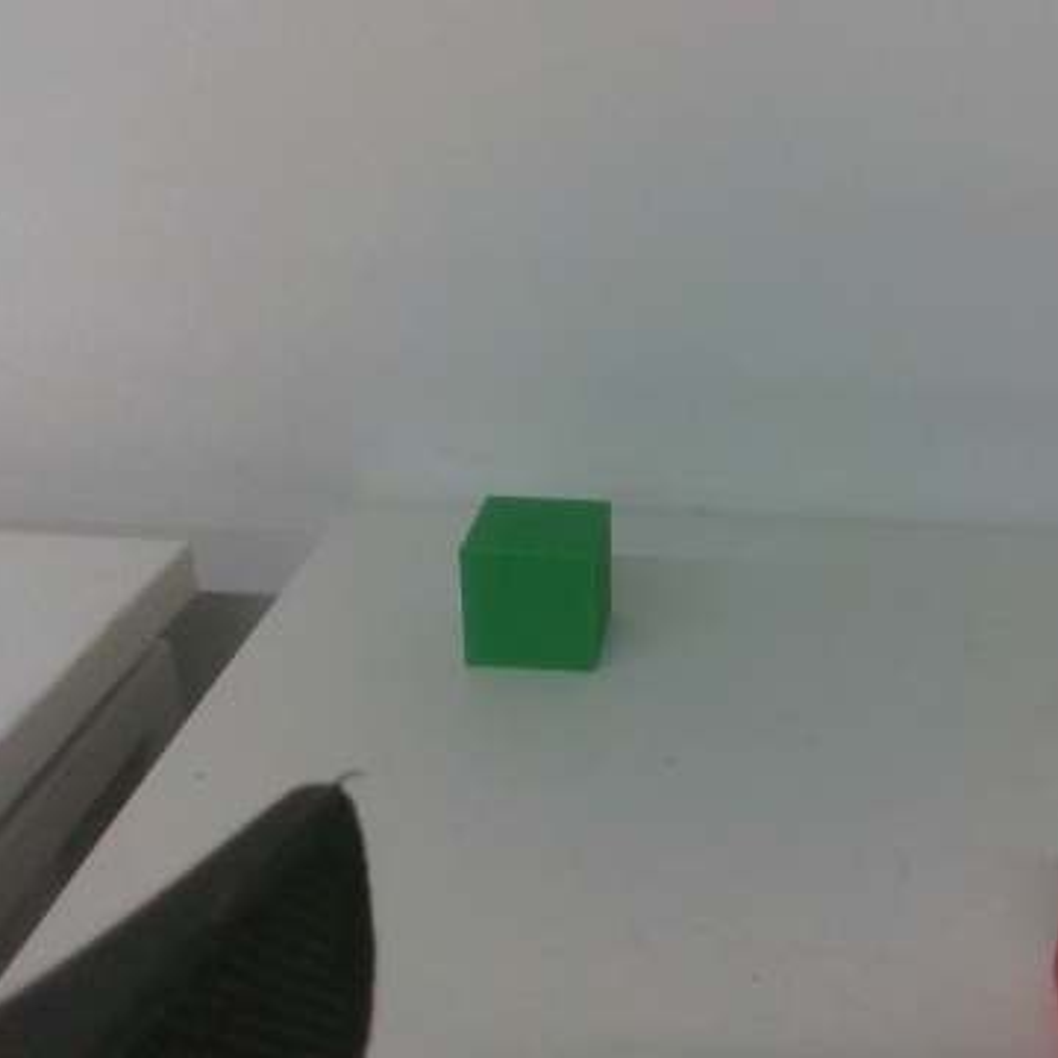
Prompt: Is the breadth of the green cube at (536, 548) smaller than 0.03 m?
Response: no

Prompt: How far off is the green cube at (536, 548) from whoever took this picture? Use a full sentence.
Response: The estimated depth of the green cube at (536, 548) from the camera is 50.2 cm.

